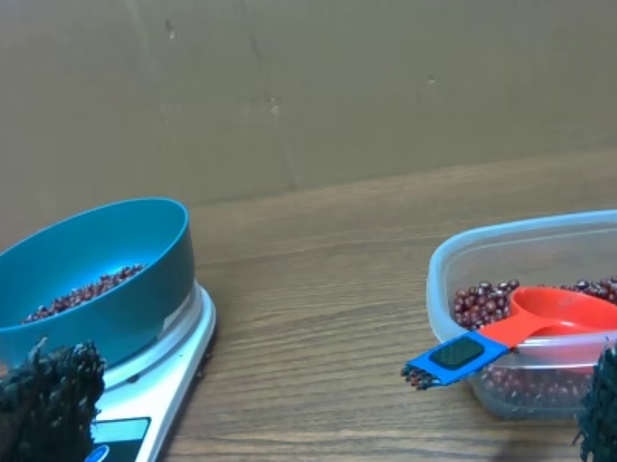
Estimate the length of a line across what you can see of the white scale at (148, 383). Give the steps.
True size ≈ 5.1 cm
Edges: (120, 364), (184, 397)
Size in pixels = √((184 − 120)² + (397 − 364)²) = 72 px
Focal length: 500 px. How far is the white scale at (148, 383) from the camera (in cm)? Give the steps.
Distance = focal length × true size / size in pixels = 500 × 5.1 / 72 = 35.4 cm
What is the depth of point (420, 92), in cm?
58.9
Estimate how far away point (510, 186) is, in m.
0.545
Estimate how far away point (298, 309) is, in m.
0.428
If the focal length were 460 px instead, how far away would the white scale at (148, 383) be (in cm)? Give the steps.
Distance = focal length × true size / size in pixels = 460 × 5.1 / 72 = 32.6 cm
